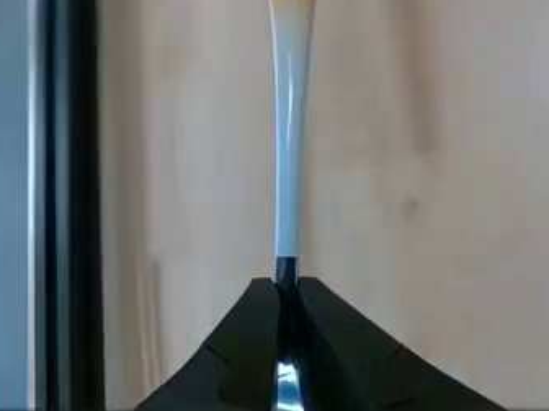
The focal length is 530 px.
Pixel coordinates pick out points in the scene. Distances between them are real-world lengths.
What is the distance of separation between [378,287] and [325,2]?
103mm

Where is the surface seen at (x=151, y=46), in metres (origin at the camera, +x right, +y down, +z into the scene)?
(-0.052, -0.067, 0.221)

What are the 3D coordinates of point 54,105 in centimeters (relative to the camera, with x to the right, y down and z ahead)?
(-9.4, -4.3, 22.0)

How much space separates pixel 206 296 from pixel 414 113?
0.100 metres

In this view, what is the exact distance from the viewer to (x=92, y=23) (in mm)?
234

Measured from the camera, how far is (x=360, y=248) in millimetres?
181

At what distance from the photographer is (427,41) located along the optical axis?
0.583 feet

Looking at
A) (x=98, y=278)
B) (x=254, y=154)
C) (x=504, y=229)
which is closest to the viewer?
(x=504, y=229)

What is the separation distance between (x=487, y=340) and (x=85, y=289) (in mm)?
154

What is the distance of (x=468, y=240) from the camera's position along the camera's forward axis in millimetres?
168

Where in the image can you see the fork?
(288,110)

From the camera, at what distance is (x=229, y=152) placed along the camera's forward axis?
7.97 inches

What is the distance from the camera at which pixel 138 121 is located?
220mm

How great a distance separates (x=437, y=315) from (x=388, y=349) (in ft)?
0.338

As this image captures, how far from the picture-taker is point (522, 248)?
162 millimetres

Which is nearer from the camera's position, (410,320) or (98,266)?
(410,320)

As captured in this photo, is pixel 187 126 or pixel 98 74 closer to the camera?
pixel 187 126

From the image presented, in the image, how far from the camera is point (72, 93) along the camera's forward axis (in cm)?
22.3
